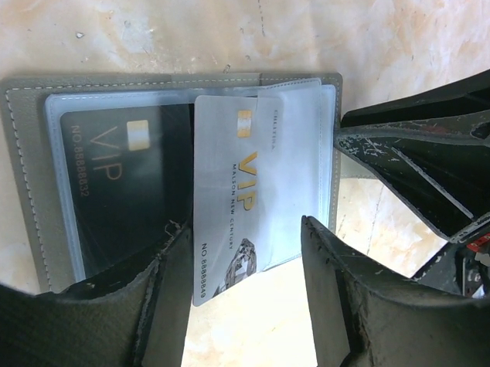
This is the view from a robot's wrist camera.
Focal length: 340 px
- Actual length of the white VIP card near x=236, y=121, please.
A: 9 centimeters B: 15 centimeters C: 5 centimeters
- A
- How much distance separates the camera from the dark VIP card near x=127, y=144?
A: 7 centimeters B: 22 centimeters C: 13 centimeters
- C
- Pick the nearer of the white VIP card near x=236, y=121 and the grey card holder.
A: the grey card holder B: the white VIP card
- A
